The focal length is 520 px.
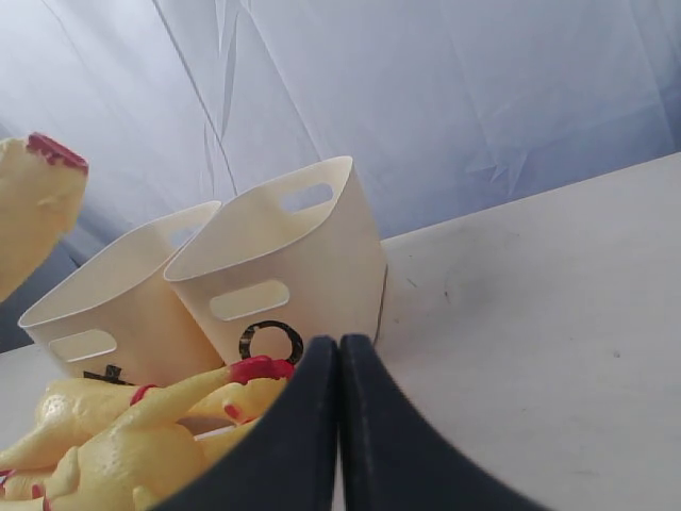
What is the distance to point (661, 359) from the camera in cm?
36.9

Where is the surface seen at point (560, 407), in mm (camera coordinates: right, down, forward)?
(153, 121, 367)

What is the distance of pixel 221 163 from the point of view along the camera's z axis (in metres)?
0.897

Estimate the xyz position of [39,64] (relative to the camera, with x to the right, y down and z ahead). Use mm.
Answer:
(-495, -279, 875)

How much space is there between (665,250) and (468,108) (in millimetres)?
379

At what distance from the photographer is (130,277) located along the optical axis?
0.707 meters

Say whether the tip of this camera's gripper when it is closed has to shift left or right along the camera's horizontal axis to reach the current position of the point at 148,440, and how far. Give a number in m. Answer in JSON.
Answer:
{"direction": "left", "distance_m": 0.136}

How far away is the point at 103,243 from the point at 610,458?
985mm

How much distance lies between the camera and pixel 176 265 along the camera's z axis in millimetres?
524

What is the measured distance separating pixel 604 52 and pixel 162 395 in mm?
687

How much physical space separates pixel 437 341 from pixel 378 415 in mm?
419

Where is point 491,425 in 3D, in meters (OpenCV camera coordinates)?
(0.108, 0.137, 0.377)

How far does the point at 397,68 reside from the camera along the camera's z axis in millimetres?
768

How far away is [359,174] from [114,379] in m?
0.482

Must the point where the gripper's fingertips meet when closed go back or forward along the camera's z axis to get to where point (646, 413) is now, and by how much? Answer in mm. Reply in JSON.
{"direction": "forward", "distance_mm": 217}

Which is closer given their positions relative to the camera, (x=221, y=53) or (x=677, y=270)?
(x=677, y=270)

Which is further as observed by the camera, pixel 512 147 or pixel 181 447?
pixel 512 147

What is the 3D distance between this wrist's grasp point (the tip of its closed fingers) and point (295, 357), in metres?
0.379

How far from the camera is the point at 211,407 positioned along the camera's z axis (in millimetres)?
465

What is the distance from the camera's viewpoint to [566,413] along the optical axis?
0.361 meters

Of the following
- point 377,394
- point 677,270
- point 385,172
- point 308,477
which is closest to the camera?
point 308,477

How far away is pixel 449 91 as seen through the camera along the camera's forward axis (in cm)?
77.1

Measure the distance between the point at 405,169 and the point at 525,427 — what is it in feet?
1.746

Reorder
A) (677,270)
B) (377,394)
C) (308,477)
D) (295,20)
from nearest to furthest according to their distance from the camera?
(308,477) → (377,394) → (677,270) → (295,20)

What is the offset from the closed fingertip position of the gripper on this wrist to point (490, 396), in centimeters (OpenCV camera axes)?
(11.5, 9.2, 28.1)

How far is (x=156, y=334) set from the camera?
20.54 inches

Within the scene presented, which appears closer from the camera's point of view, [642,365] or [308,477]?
[308,477]
